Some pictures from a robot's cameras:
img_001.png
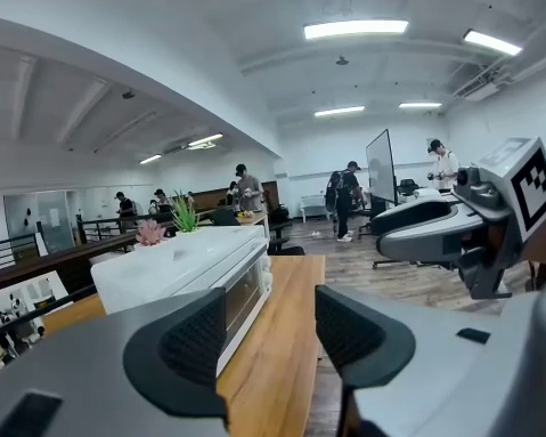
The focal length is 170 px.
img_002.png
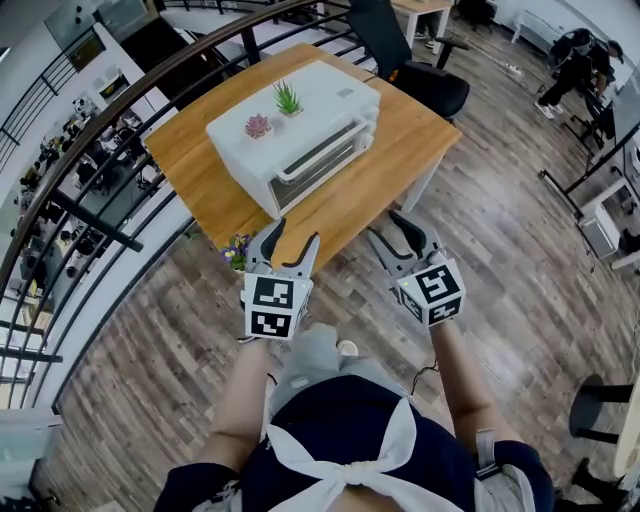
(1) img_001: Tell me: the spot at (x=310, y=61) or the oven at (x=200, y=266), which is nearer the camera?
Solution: oven at (x=200, y=266)
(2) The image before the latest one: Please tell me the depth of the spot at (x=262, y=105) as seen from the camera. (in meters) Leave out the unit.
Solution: 3.66
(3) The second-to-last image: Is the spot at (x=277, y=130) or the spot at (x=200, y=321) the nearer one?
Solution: spot at (x=200, y=321)
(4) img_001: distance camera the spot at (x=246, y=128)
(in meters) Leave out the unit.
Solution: 2.76
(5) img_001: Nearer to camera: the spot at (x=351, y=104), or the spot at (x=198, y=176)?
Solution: spot at (x=351, y=104)
